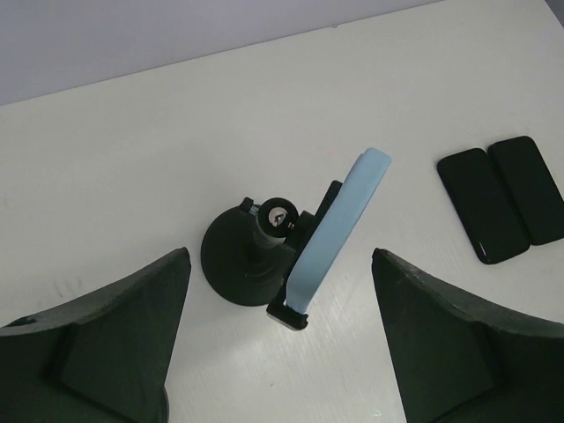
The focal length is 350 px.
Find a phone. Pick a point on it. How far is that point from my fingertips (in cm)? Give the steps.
Where the fingertips would meet: pixel (280, 256), depth ~ 14.9 cm
Phone: pixel (492, 225), depth ~ 44.3 cm
Forward = object depth - fingertip depth = 44.3 - 14.9 = 29.4 cm
Right of the fingertips ~ 27.1 cm
Down from the fingertips ~ -0.7 cm
Straight-line distance = sqrt(forward**2 + right**2 + down**2) = sqrt(29.4**2 + 27.1**2 + (-0.7)**2) = 40.0 cm
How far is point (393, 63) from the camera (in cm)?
49.7
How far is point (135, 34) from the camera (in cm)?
37.3
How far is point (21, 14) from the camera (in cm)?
30.6
